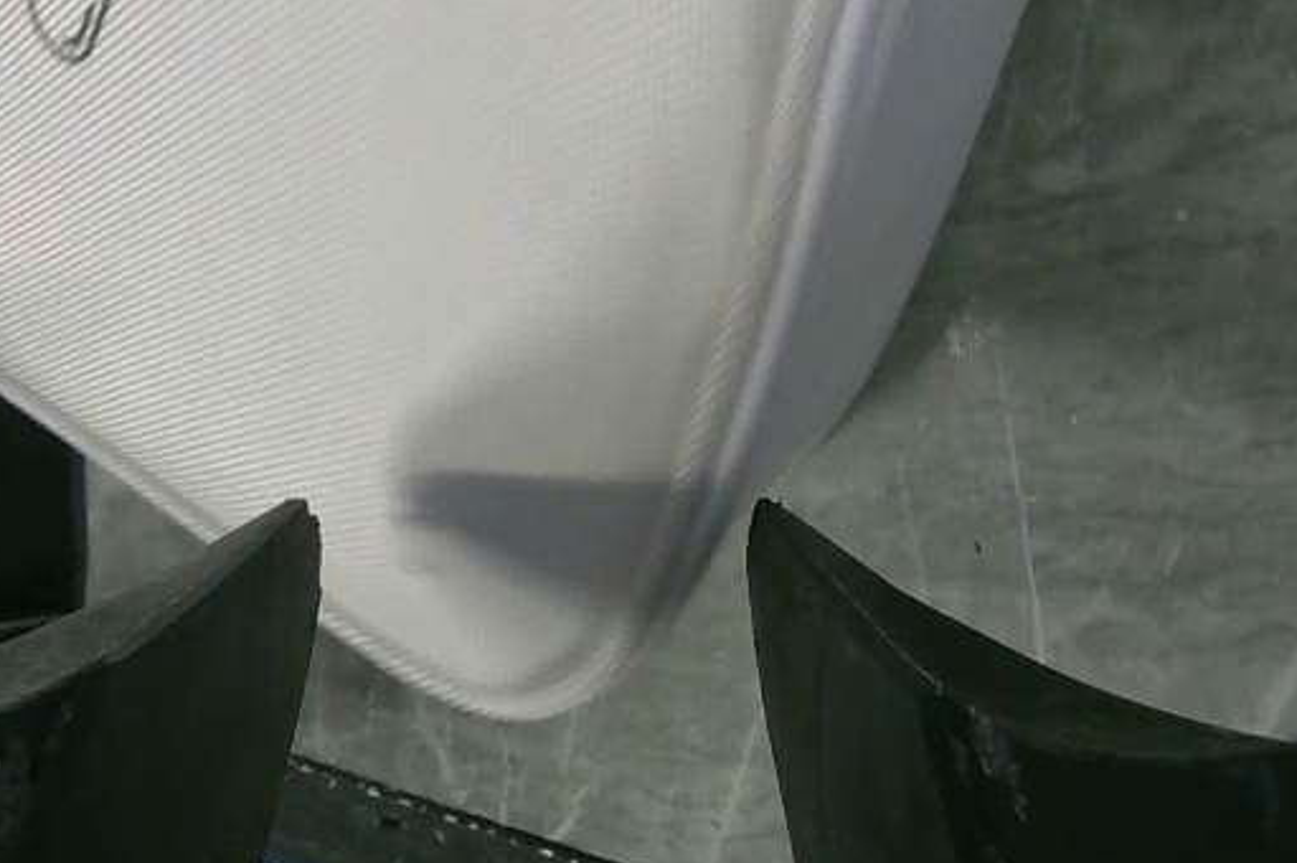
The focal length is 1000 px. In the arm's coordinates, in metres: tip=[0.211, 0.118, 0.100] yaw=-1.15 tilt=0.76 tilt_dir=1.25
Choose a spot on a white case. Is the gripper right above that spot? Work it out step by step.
White case: pixel (450, 168)
Where the gripper would land: (532, 522)
Offset right in the picture ≈ -0.012 m
Offset up in the picture ≈ 0.052 m
Picture right, in the arm's axes = (cos(yaw), sin(yaw)) = (cos(-1.15), sin(-1.15)) = (0.408, -0.913)
Picture up, in the arm's axes = (-sin(yaw), cos(yaw)) = (0.913, 0.408)
Move = offset right * picture right + offset up * picture up = -0.012 * (0.408, -0.913) + 0.052 * (0.913, 0.408) = (0.043, 0.032) m
Target = tip + move = (0.211, 0.118) + (0.043, 0.032) = (0.254, 0.150) m
Length of the move = sqrt(0.043^2 + 0.032^2) = 0.054 m
Lined up (within 0.02 m)? 0.054 >= 0.02, so no
